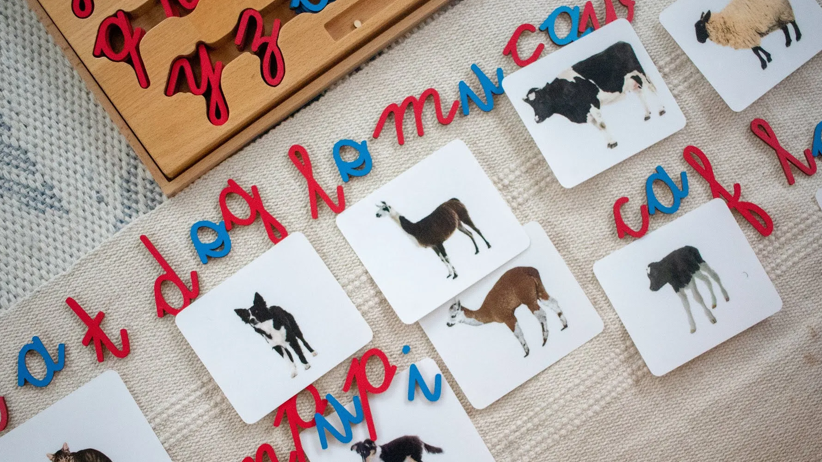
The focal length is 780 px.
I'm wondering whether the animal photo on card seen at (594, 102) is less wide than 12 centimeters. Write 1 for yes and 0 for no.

1

